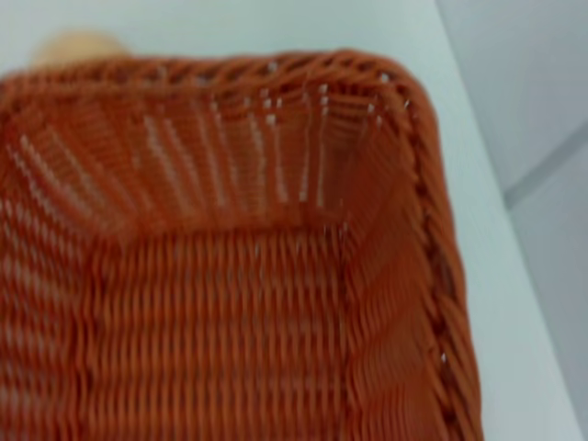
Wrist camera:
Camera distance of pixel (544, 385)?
333 millimetres from the camera.
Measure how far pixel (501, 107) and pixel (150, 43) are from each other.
Around 236 millimetres.
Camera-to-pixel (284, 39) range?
It's roughly 378 millimetres from the lens.
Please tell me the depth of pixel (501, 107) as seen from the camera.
It's about 358 millimetres away.
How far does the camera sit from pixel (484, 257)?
Its depth is about 349 millimetres.
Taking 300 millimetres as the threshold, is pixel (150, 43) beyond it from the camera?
Yes
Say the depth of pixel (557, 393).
Roughly 333 millimetres from the viewpoint.
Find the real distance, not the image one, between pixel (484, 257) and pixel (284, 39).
Best guess: 195 millimetres.
